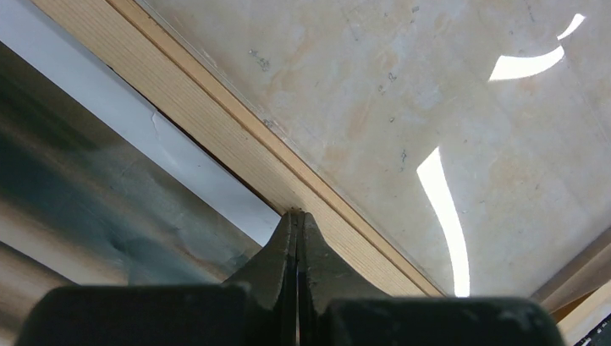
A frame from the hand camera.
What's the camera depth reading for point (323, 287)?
Maybe 76mm.
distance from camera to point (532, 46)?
173mm.
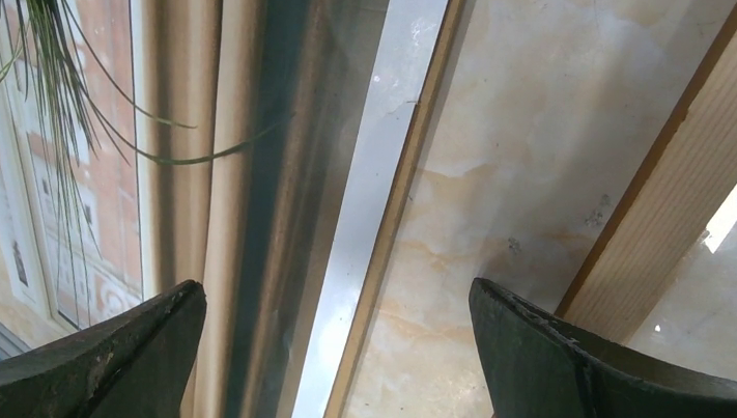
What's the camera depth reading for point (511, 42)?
Maybe 119mm.
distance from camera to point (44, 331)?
367mm.
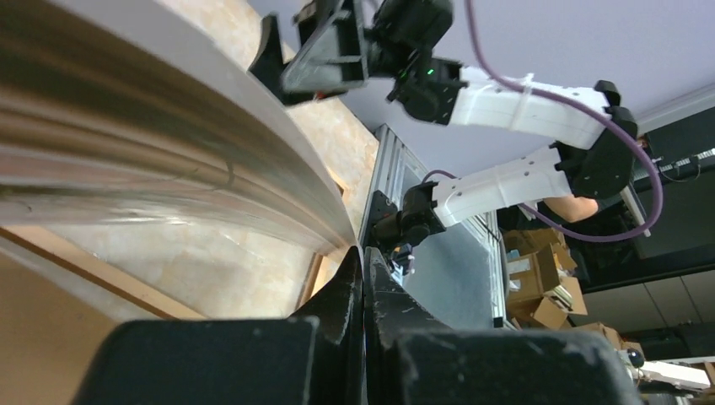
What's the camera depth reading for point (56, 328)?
Maybe 307mm.
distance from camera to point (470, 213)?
570mm.
